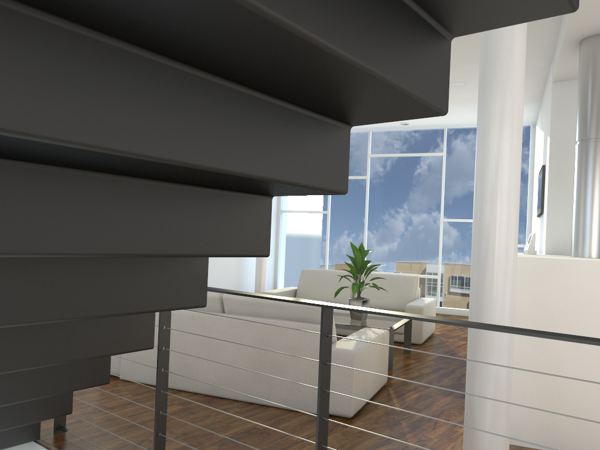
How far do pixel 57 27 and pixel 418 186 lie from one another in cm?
650

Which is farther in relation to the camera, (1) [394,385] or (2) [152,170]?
(1) [394,385]

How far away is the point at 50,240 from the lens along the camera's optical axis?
0.94m

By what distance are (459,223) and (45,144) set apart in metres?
6.46

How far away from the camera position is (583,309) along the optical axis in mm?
2238

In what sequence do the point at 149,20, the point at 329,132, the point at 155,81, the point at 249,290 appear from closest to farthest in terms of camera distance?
the point at 149,20 < the point at 155,81 < the point at 329,132 < the point at 249,290

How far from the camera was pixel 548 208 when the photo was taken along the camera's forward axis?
4.09m

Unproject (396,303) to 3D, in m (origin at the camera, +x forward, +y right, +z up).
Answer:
(5.09, 0.95, -0.63)

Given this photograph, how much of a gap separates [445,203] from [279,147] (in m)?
6.04

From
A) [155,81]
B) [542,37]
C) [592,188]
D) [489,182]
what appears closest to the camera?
[155,81]

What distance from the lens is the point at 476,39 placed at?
3.82 m

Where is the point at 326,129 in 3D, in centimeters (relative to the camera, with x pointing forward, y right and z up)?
(119, 6, 25)

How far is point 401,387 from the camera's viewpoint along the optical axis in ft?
10.5

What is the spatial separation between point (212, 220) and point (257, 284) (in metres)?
5.37

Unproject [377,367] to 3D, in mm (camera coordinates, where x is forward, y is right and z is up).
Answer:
(2954, 438, -731)

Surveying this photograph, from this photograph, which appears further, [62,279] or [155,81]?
[62,279]

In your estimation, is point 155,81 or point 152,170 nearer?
point 155,81

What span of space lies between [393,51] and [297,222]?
6614 millimetres

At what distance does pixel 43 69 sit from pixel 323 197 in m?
6.75

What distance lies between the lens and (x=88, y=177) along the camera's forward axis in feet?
3.27

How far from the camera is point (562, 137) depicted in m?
4.04

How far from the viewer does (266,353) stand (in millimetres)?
2720

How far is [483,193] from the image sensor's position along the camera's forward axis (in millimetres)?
1736
